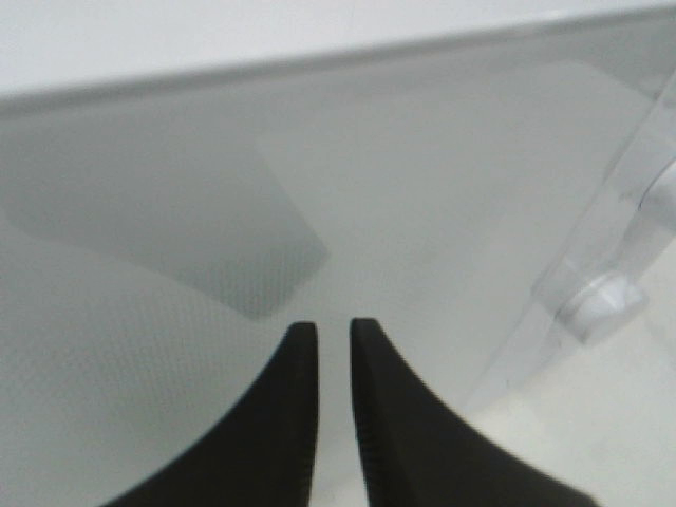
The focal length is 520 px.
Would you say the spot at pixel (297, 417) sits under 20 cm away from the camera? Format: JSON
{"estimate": true}
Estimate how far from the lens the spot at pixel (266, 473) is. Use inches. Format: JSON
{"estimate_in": 2.6}
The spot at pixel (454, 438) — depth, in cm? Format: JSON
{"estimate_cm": 7.2}
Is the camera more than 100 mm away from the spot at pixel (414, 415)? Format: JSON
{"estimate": false}
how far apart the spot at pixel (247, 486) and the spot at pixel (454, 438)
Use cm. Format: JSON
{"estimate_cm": 2.9}
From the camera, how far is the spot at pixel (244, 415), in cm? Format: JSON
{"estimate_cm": 8.1}
